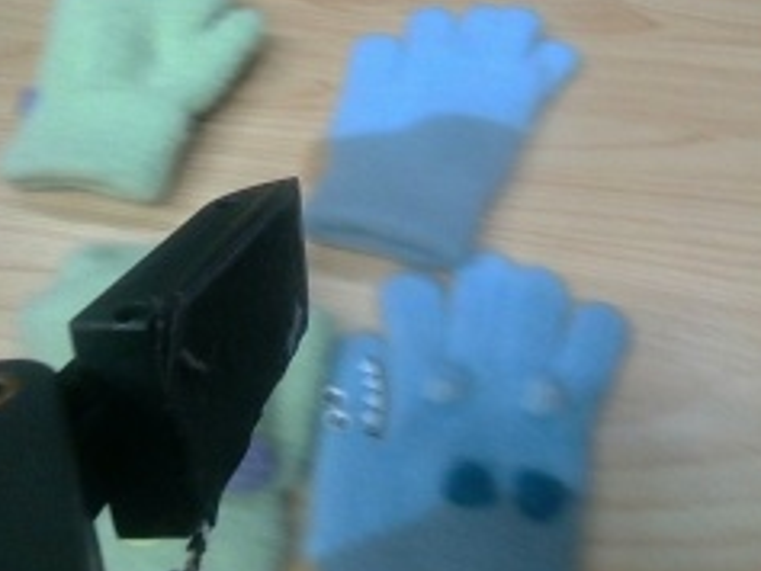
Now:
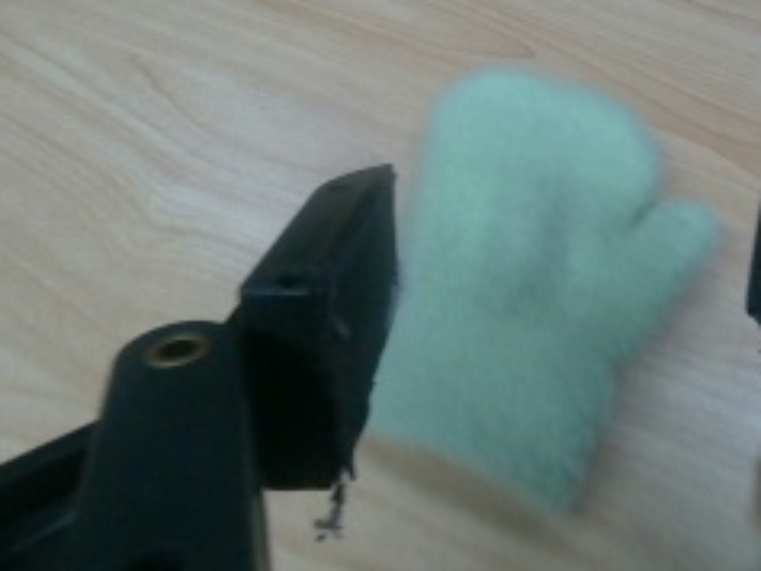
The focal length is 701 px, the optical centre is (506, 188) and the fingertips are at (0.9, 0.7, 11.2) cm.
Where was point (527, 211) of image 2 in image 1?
[125, 33]
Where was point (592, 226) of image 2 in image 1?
[171, 33]
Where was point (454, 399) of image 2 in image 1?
[64, 141]
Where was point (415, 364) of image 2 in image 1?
[40, 130]
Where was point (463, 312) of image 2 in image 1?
[76, 96]
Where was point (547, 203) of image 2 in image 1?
[136, 23]
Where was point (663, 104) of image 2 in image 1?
out of view
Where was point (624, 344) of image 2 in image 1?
[195, 100]
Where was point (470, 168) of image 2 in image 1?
[82, 15]
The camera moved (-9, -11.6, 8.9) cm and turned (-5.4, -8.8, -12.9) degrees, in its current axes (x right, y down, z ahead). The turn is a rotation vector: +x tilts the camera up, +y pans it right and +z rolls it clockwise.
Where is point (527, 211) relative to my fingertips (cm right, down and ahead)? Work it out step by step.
Same point in image 1: (125, 33)
Lens distortion: small
With the camera's turn undone = (125, 33) rotated by (5.4, 8.8, 12.9) degrees = (294, -93)
Parallax in y = -93 - 211 = -304 px
Pixels from centre = -93 - 188 = -281 px
Depth = (focal length × move down - pixels from centre × move ahead) / parallax = (701 × (-11.6) - (-281) × 8.9) / (-304) = (-8131.6 - (-2500.9)) / (-304) = -5630.7 / (-304) = 18.5 cm
Right of the camera = (x - centre x) × depth / focal length = (527 - 506) × 18.5 / 701 = 0.6 cm
Down from the camera = (y - centre y) × depth / focal length = (211 - 188) × 18.5 / 701 = 0.6 cm
From the fingertips = (right, down, depth) - fingertips = (0.6, 0.6, 18.5) - (0.9, 0.7, 11.2) = (-0.3, -0.1, 7.3) cm
Would the fingertips close on that exact spot? no
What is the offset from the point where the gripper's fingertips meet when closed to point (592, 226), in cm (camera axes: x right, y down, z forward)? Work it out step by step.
Same point in image 1: (171, 33)
Lens distortion: small
With the camera's turn undone = (171, 33) rotated by (5.4, 8.8, 12.9) degrees = (335, -85)
Parallax in y = -85 - 226 = -311 px
Pixels from centre = -85 - 188 = -273 px
Depth = (focal length × move down - pixels from centre × move ahead) / parallax = (701 × (-11.6) - (-273) × 8.9) / (-311) = (-8131.6 - (-2429.7)) / (-311) = -5701.9 / (-311) = 18.3 cm
Right of the camera = (x - centre x) × depth / focal length = (592 - 506) × 18.3 / 701 = 2.2 cm
Down from the camera = (y - centre y) × depth / focal length = (226 - 188) × 18.3 / 701 = 1.0 cm
From the fingertips = (right, down, depth) - fingertips = (2.2, 1.0, 18.3) - (0.9, 0.7, 11.2) = (1.3, 0.3, 7.1) cm
Would the fingertips close on that exact spot? no
